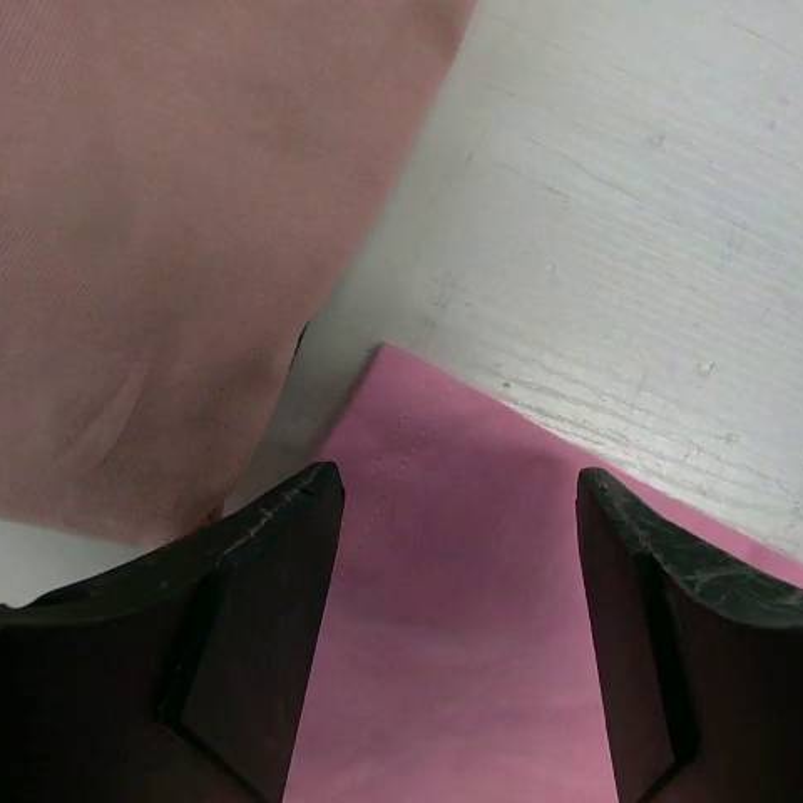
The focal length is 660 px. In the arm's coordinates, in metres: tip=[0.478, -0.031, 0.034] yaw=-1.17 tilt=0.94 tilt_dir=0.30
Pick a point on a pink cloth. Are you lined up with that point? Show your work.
Pink cloth: at (455, 686)
Spot straight below the gripper: (450, 477)
Offset right in the image ≈ 0.002 m
Offset up in the image ≈ -0.053 m
Image right, in the arm's axes = (cos(yaw), sin(yaw)) = (cos(-1.17), sin(-1.17)) = (0.390, -0.921)
Image up, in the arm's axes = (-sin(yaw), cos(yaw)) = (0.921, 0.390)
Move = offset right × image right + offset up × image up = 0.002 × (0.390, -0.921) + (-0.053) × (0.921, 0.390) = (-0.048, -0.023) m
New position = tip + move = (0.478, -0.031) + (-0.048, -0.023) = (0.430, -0.054) m
Length of the move = √((-0.048)² + (-0.023)²) = 0.053 m
Lined up (within 0.02 m)? 0.053 ≥ 0.02, so no
